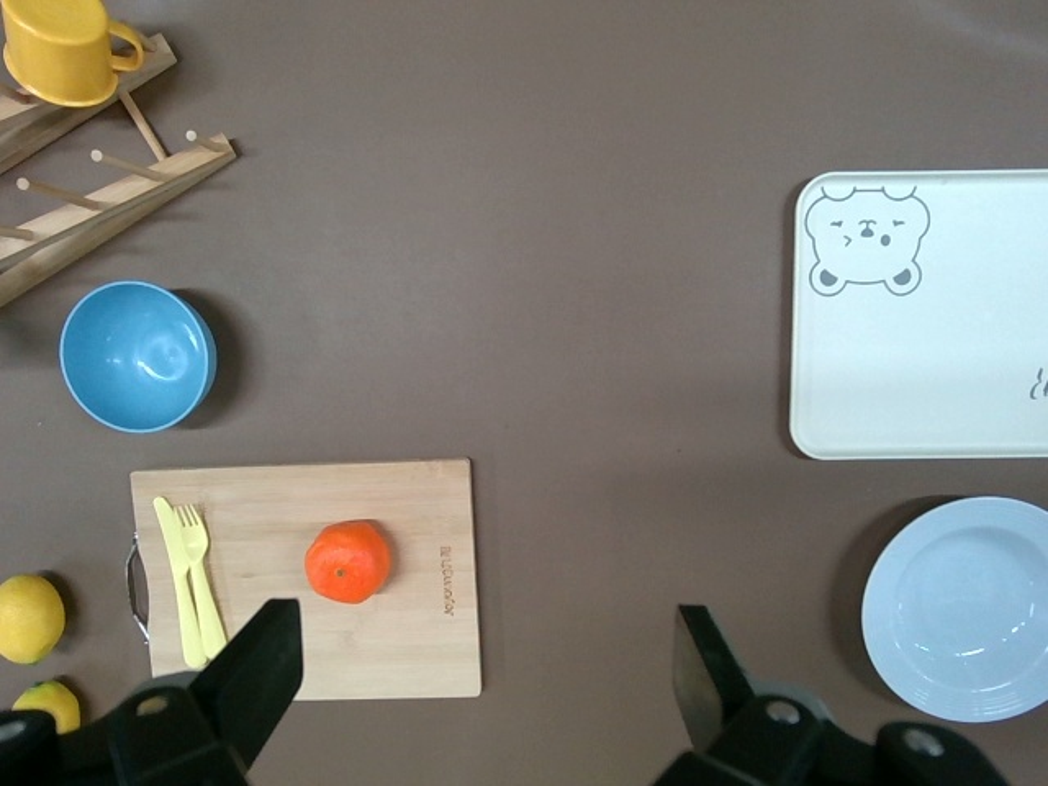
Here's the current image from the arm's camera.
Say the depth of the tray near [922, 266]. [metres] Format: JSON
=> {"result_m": 0.589}
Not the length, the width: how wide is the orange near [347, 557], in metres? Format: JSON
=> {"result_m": 0.074}
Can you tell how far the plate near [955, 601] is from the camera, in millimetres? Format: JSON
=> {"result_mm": 617}
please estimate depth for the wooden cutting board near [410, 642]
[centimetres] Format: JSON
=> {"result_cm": 62.4}
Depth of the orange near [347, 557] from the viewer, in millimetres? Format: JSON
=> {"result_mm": 556}
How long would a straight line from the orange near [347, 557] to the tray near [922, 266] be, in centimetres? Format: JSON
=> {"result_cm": 59.1}
